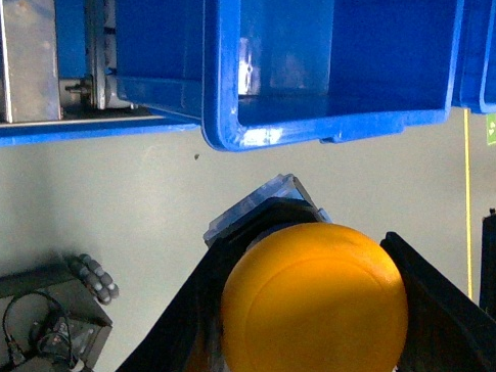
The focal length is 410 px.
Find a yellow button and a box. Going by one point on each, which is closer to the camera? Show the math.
Yellow button: pixel (314, 310), depth ≈ 7.3 cm
Box: pixel (333, 125), depth ≈ 33.7 cm
Comparison: 7.3 < 33.7
Answer: yellow button
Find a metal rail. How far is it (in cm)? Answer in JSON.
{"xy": [26, 10], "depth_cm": 29.0}
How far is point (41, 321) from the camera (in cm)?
83.4
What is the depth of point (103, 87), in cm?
39.0
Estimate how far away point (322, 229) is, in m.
0.076
